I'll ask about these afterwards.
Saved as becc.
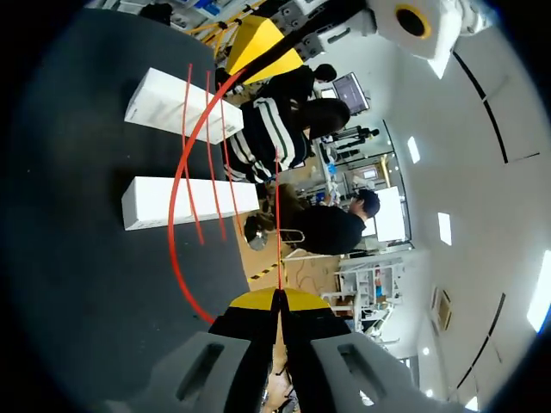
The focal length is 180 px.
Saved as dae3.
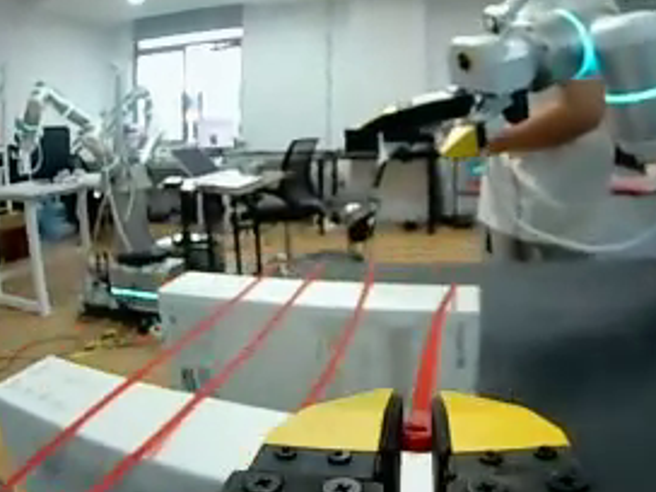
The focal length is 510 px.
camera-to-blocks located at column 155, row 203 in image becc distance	0.21 metres
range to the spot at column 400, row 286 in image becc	3.55 metres
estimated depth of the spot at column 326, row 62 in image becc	2.28 metres
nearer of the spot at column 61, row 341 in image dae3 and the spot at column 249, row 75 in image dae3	the spot at column 61, row 341 in image dae3
